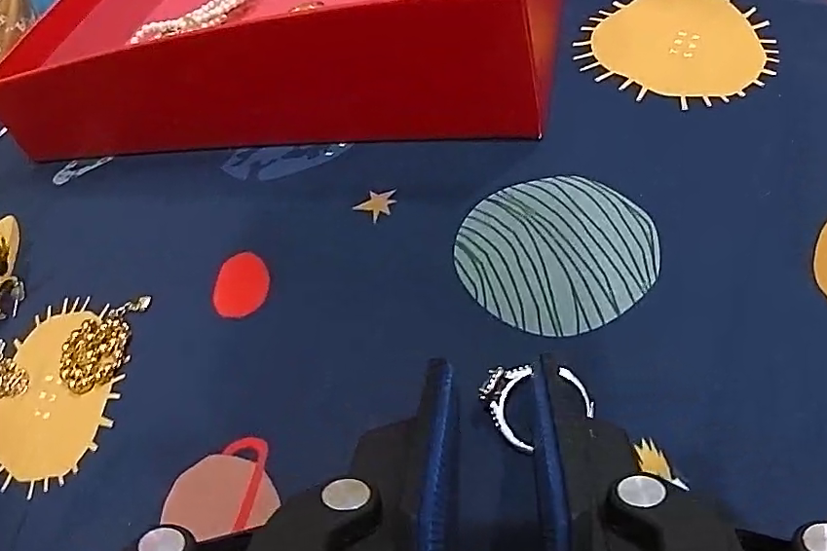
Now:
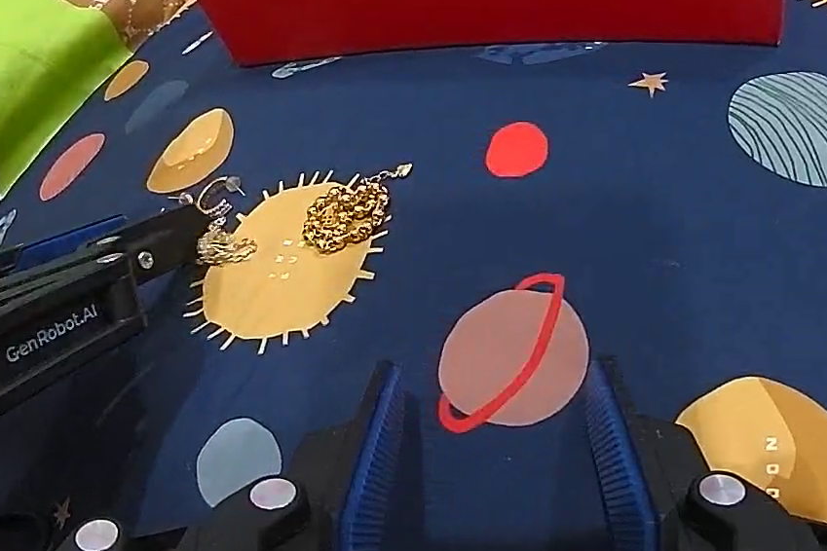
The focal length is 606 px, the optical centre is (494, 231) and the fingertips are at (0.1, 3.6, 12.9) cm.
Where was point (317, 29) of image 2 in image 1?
[93, 127]
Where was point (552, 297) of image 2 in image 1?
[255, 467]
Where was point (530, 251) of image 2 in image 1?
[241, 407]
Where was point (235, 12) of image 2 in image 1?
[16, 112]
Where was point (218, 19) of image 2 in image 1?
[5, 118]
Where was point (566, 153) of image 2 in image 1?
[285, 290]
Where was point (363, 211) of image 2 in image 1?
[106, 350]
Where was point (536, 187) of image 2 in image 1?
[253, 331]
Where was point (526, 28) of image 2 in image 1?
[284, 127]
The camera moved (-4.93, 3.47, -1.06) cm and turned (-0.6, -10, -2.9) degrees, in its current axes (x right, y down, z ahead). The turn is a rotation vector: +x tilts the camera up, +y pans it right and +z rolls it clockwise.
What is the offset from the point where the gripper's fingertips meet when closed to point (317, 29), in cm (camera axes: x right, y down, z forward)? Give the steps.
Match in image 1: (93, 127)
Lens distortion: large, but it has little effect on this depth
Without the rotation = (93, 127) rotated by (0.6, 10, 2.9) degrees = (235, 114)
Disparity in y = 114 − 29 = 85 px
Pixels from centre = 114 − 231 = -117 px
Depth = (focal length × move down − pixels from centre × move ahead) / disparity = (606 × 3.47 − (-117) × (-1.06)) / 85 = (2102.82 − 124.02) / 85 = 1978.8 / 85 = 23.3 cm
Right of the camera ≈ -7.3 cm
Down from the camera ≈ -8.4 cm
From the fingertips = (right, down, depth) − fingertips = (-7.3, -8.4, 23.3) − (0.1, 3.6, 12.9) = (-7.4, -12.0, 10.4) cm
Would closing now pinch that exact spot? no
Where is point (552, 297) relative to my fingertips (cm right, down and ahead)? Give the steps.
Match in image 1: (255, 467)
Lens distortion: too large to triangulate
Depth ≈ 14.4 cm
Right of the camera = (x − centre x) × depth / focal length = (552 − 494) × 14.4 / 606 = 1.4 cm
Down from the camera = (y − centre y) × depth / focal length = (297 − 231) × 14.4 / 606 = 1.6 cm
From the fingertips = (right, down, depth) − fingertips = (1.4, 1.6, 14.4) − (0.1, 3.6, 12.9) = (1.3, -2.0, 1.5) cm
Would closing now pinch that exact spot? no
